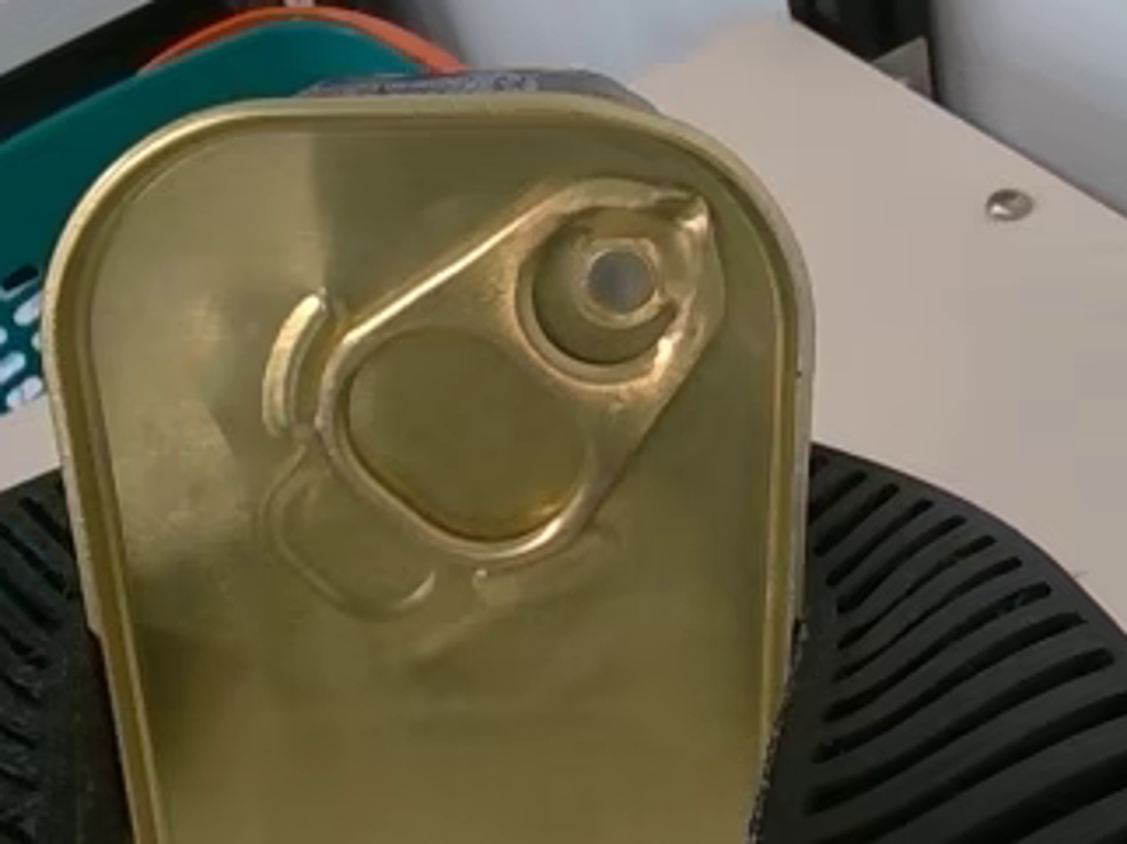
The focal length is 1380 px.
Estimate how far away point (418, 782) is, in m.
0.102
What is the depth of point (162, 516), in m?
0.095
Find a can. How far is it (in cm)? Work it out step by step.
Pixel: (425, 383)
Endpoints: (99, 635), (789, 635)
Size in the image = 789 - 99 = 690 px
Actual size: about 4.9 cm
Depth = focal length * actual size / size in the image = 1380 * 4.9 / 690 = 9.8 cm
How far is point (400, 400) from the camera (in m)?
0.094
